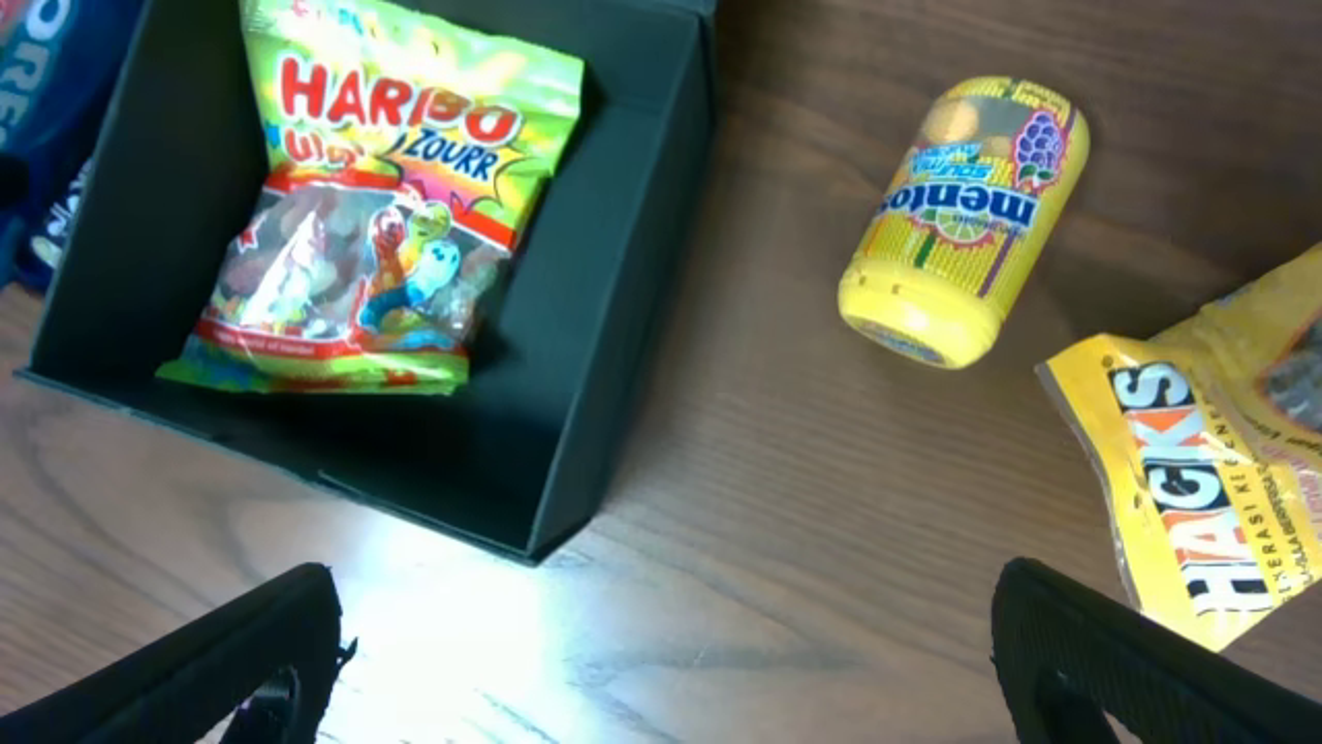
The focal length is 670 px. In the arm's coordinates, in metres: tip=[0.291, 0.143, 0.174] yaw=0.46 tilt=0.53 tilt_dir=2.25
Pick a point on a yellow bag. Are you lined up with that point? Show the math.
Yellow bag: at (1190, 404)
Spot straight below the gripper: (711, 492)
Offset right in the picture ≈ 0.151 m
Offset up in the picture ≈ 0.035 m
Picture right, in the arm's axes = (cos(yaw), sin(yaw)) = (cos(0.46), sin(0.46)) = (0.896, 0.444)
Picture up, in the arm's axes = (-sin(yaw), cos(yaw)) = (-0.444, 0.896)
Move = offset right × picture right + offset up × picture up = 0.151 × (0.896, 0.444) + 0.035 × (-0.444, 0.896) = (0.120, 0.098) m
New position = tip + move = (0.291, 0.143) + (0.120, 0.098) = (0.411, 0.241) m
Length of the move = √(0.120² + 0.098²) = 0.155 m
Lined up (within 0.02 m)? 0.155 ≥ 0.02, so no
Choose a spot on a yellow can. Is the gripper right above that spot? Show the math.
Yellow can: at (980, 189)
Spot straight below the gripper: (711, 492)
Offset right in the picture ≈ 0.090 m
Offset up in the picture ≈ 0.105 m
Picture right, in the arm's axes = (cos(yaw), sin(yaw)) = (cos(0.46), sin(0.46)) = (0.896, 0.444)
Picture up, in the arm's axes = (-sin(yaw), cos(yaw)) = (-0.444, 0.896)
Move = offset right × picture right + offset up × picture up = 0.090 × (0.896, 0.444) + 0.105 × (-0.444, 0.896) = (0.034, 0.134) m
New position = tip + move = (0.291, 0.143) + (0.034, 0.134) = (0.325, 0.277) m
Length of the move = √(0.034² + 0.134²) = 0.138 m
Lined up (within 0.02 m)? 0.138 ≥ 0.02, so no
